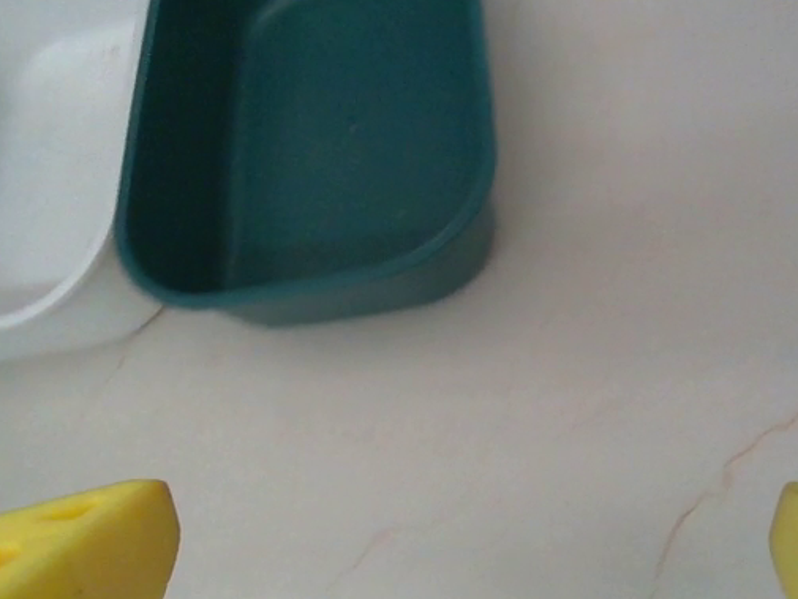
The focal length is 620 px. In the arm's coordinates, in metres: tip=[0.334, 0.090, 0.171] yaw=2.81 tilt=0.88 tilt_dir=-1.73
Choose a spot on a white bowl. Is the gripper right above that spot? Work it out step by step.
White bowl: at (56, 3)
Where the gripper would land: (559, 538)
Gap right in the image ≈ -0.290 m
Gap up in the image ≈ 0.303 m
Image right, in the arm's axes = (cos(yaw), sin(yaw)) = (cos(2.81), sin(2.81)) = (-0.946, 0.326)
Image up, in the arm's axes = (-sin(yaw), cos(yaw)) = (-0.326, -0.946)
Move = gap right × image right + gap up × image up = -0.290 × (-0.946, 0.326) + 0.303 × (-0.326, -0.946) = (0.176, -0.381) m
Goal = tip + move = (0.334, 0.090) + (0.176, -0.381) = (0.510, -0.291) m
Distance to move = √(0.176² + (-0.381)²) = 0.420 m
Lined up (within 0.02 m)? 0.420 ≥ 0.02, so no
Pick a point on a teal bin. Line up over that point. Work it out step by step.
Teal bin: at (308, 154)
Where the gripper would land: (559, 538)
Gap right in the image ≈ -0.121 m
Gap up in the image ≈ 0.189 m
Image right, in the arm's axes = (cos(yaw), sin(yaw)) = (cos(2.81), sin(2.81)) = (-0.946, 0.326)
Image up, in the arm's axes = (-sin(yaw), cos(yaw)) = (-0.326, -0.946)
Move = gap right × image right + gap up × image up = -0.121 × (-0.946, 0.326) + 0.189 × (-0.326, -0.946) = (0.053, -0.218) m
Goal = tip + move = (0.334, 0.090) + (0.053, -0.218) = (0.387, -0.128) m
Distance to move = √(0.053² + (-0.218)²) = 0.224 m
Lined up before the move (within 0.02 m)? 0.224 ≥ 0.02, so no
